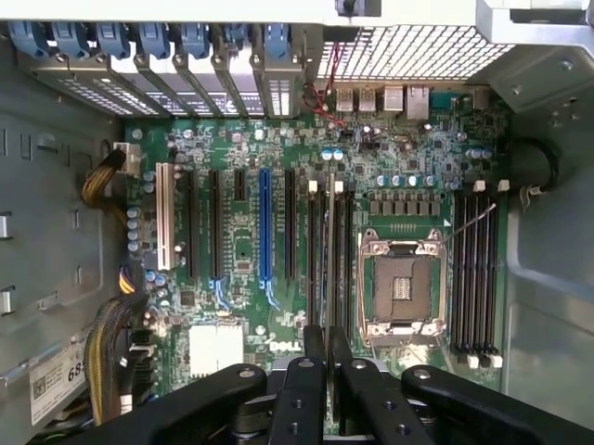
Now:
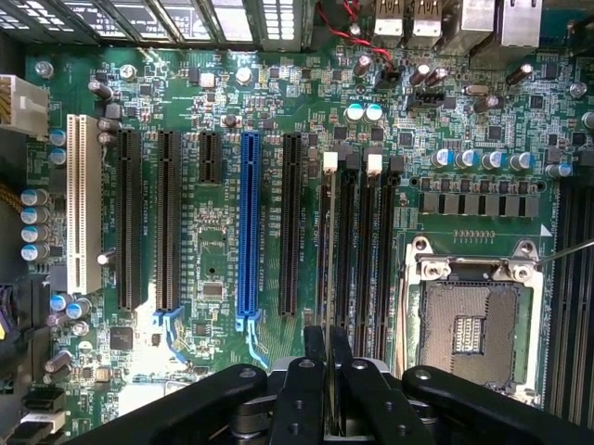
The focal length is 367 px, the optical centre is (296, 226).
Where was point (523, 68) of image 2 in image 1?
[425, 126]
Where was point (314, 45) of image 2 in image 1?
[301, 115]
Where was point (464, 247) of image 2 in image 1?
[397, 234]
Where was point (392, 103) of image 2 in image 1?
[349, 148]
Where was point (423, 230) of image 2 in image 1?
[371, 224]
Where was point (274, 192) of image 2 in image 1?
[279, 204]
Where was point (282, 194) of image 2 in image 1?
[285, 205]
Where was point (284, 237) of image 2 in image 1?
[287, 232]
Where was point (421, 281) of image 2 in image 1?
[371, 256]
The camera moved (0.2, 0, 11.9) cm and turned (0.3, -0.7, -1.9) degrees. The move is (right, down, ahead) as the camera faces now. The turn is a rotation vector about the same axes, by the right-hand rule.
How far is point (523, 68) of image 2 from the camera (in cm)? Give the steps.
In image 1: (425, 126)
Lens distortion: small
With the camera's turn undone = (425, 126) rotated by (-0.3, 0.7, 1.9) degrees = (433, 132)
Shift in x = 433 − 523 = -90 px
Pixels from centre = 433 − 296 = 137 px
Depth = (focal length × move right − pixels from centre × move ahead) / shift = (367 × 0.2 − 137 × 11.9) / (-90) = (73.4 − 1630.3) / (-90) = -1556.9 / (-90) = 17.3 cm
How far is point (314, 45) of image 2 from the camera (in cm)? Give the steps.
In image 1: (301, 115)
Lens distortion: small
With the camera's turn undone = (301, 115) rotated by (-0.3, 0.7, 1.9) degrees = (309, 117)
Shift in y = 117 − 45 = 72 px
Pixels from centre = 117 − 226 = -109 px
Depth = (focal length × move down − pixels from centre × move ahead) / shift = (367 × 0 − (-109) × 11.9) / 72 = (0 − (-1297.1)) / 72 = 1297.1 / 72 = 18.0 cm
